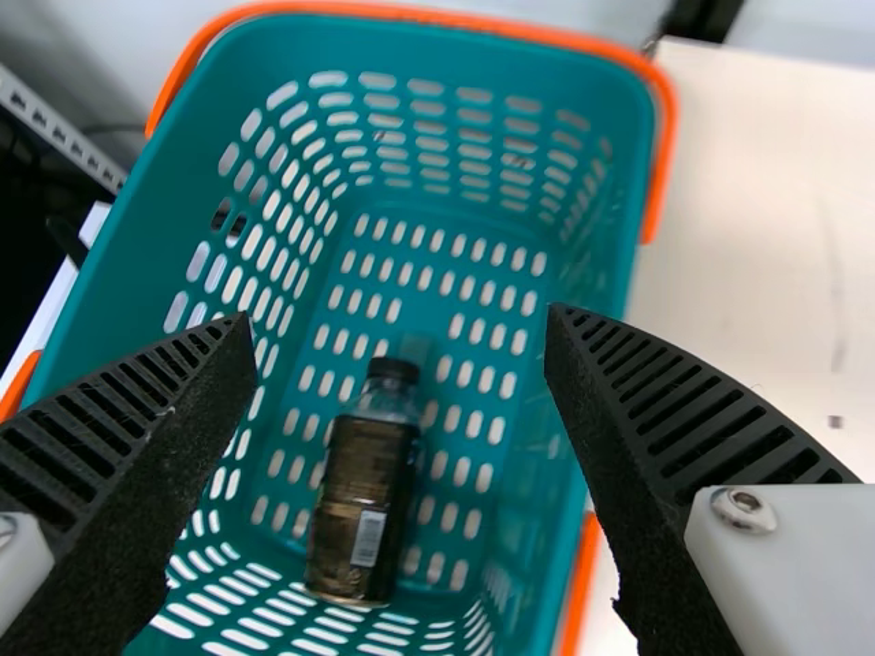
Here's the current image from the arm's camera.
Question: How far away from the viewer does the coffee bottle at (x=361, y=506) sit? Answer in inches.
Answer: That's 14.0 inches.

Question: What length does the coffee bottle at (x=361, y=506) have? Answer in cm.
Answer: Maybe 16.6 centimeters.

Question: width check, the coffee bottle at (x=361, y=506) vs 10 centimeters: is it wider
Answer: No

